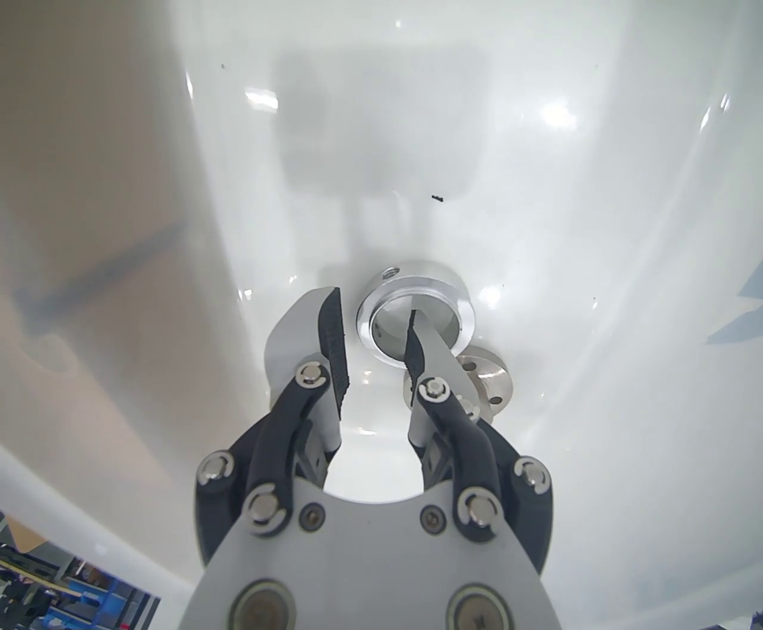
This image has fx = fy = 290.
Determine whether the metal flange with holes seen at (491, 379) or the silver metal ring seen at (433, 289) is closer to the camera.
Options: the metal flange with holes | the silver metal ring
the silver metal ring
